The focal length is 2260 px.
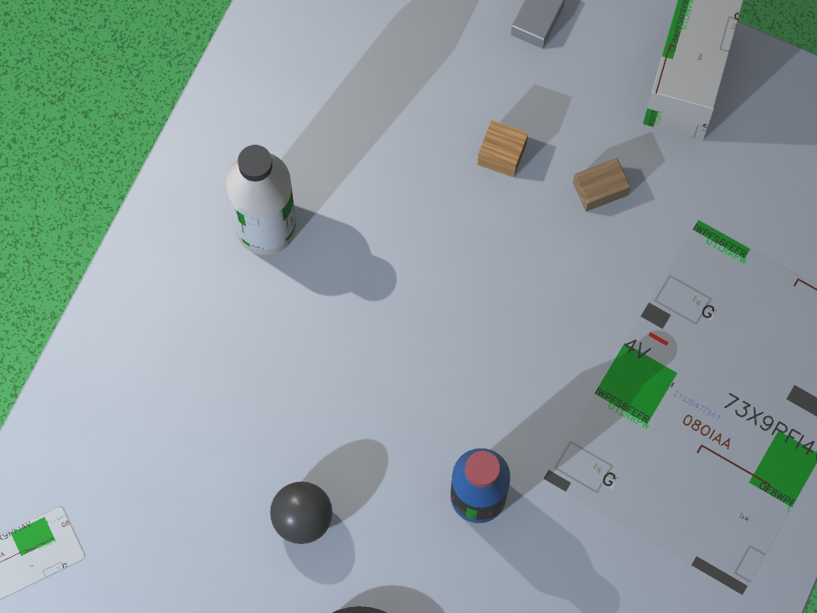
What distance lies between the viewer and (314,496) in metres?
2.035

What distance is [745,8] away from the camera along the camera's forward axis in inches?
115.52

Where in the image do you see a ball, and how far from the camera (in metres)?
(301, 512), 2.027 metres

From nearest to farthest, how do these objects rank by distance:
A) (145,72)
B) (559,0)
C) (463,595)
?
(463,595) < (559,0) < (145,72)

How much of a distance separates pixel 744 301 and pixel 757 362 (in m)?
0.060

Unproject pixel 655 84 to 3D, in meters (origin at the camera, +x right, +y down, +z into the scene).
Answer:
(0.232, -0.208, 2.124)

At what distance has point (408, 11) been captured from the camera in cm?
223.4

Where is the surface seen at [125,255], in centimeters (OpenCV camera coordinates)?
(-27.0, -4.8, 215.7)

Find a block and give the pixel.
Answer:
[601, 184]

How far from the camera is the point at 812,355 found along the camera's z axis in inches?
83.86

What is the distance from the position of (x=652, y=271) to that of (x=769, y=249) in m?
0.115

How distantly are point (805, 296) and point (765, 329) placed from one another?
0.169ft

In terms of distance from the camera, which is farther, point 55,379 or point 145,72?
point 145,72

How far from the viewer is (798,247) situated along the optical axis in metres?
2.162

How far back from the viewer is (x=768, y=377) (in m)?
2.124

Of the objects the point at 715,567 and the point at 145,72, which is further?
the point at 145,72

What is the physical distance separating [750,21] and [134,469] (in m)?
1.204

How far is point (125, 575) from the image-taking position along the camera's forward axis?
2.066 meters

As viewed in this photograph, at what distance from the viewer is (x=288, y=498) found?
203.3 cm
